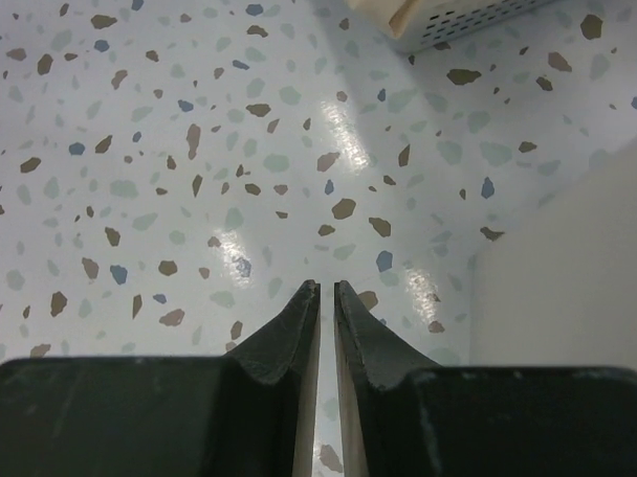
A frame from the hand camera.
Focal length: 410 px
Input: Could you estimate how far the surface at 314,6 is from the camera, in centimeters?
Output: 34.9 cm.
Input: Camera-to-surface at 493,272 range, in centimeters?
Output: 28.1 cm.
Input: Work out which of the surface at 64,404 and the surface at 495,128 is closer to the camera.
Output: The surface at 64,404.
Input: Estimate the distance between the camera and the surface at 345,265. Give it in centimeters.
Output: 30.3 cm.
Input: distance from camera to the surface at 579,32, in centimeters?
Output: 30.6 cm.
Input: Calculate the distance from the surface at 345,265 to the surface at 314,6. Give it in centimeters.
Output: 22.3 cm.
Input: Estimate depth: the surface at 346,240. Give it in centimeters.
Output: 30.6 cm.
